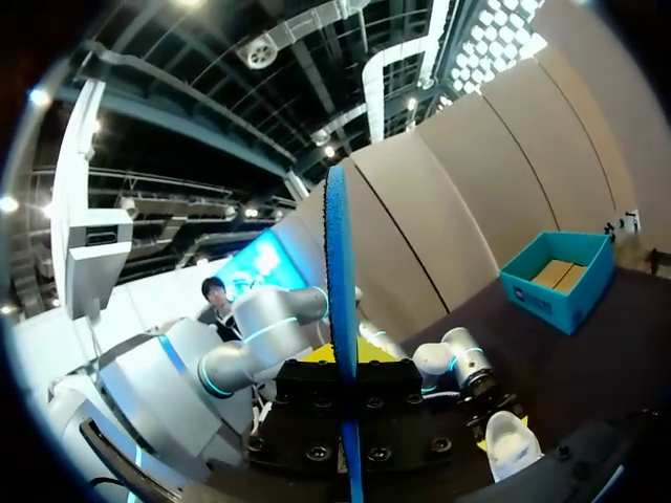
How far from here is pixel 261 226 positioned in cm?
612.1

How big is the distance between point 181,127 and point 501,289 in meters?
4.541

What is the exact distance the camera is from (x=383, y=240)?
1720 millimetres

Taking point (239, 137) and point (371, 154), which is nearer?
point (371, 154)

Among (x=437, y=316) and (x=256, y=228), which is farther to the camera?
(x=256, y=228)

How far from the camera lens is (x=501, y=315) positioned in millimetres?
660

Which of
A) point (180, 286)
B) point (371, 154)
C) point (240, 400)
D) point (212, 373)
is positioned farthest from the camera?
point (180, 286)

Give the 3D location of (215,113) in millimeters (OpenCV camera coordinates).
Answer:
(-2592, -2778, 2976)

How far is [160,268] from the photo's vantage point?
14.983ft

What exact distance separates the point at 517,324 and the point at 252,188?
652.5 centimetres

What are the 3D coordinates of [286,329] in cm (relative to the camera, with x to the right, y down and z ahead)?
(-12.1, 13.6, 39.2)

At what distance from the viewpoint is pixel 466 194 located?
175.2 centimetres

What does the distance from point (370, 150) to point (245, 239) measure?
543.9 centimetres

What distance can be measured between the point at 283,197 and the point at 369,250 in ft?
17.140

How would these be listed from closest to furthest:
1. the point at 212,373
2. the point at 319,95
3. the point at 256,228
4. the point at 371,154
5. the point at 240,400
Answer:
1. the point at 212,373
2. the point at 240,400
3. the point at 371,154
4. the point at 319,95
5. the point at 256,228

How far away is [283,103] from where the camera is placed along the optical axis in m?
3.837

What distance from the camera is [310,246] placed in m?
2.091

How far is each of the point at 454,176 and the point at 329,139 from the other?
16.058ft

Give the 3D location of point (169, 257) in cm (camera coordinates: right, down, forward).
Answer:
(-522.9, -2.0, 480.5)

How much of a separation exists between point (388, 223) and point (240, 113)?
403.2 centimetres

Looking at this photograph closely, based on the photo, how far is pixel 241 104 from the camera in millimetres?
3136

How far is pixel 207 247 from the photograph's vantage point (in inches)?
214.25

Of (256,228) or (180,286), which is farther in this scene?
(256,228)
